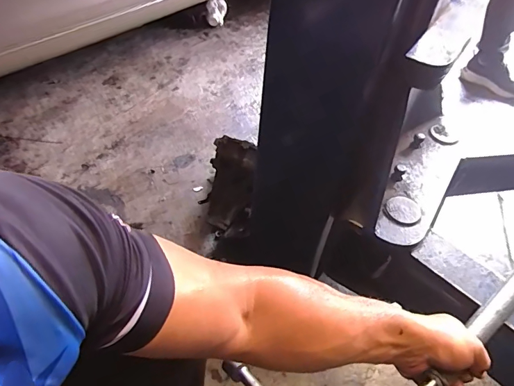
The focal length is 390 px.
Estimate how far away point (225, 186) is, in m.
1.073
